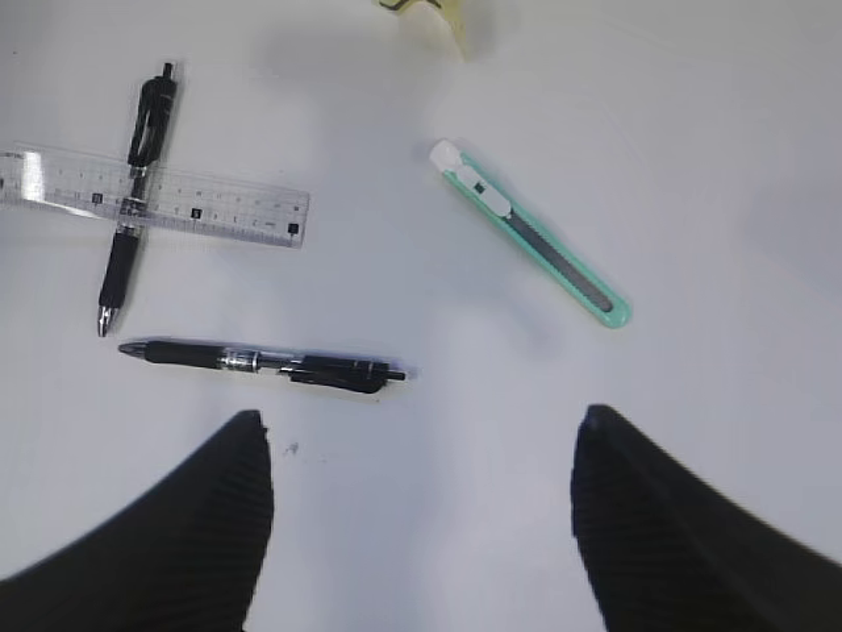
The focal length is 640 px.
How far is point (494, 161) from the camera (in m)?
0.332
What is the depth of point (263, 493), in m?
0.113
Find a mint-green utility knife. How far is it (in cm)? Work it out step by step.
Position in the image: (454, 163)
Edges: (435, 146), (624, 323)
Size in the image = √((624 − 435)² + (323 − 146)²) = 259 px
True size ≈ 12.7 cm
Distance from the camera = focal length × true size / size in the image = 640 × 12.7 / 259 = 31.4 cm
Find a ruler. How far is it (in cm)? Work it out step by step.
Position in the image: (74, 183)
Edges: (147, 225), (156, 167)
Size in the image = √((156 − 147)² + (225 − 167)²) = 59 px
True size ≈ 3.1 cm
Distance from the camera = focal length × true size / size in the image = 640 × 3.1 / 59 = 33.6 cm
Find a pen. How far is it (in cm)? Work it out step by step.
Position in the image: (361, 375)
Edges: (118, 347), (397, 380)
Size in the image = √((397 − 118)² + (380 − 347)²) = 281 px
True size ≈ 14.4 cm
Distance from the camera = focal length × true size / size in the image = 640 × 14.4 / 281 = 32.8 cm
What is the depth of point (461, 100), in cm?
33.6
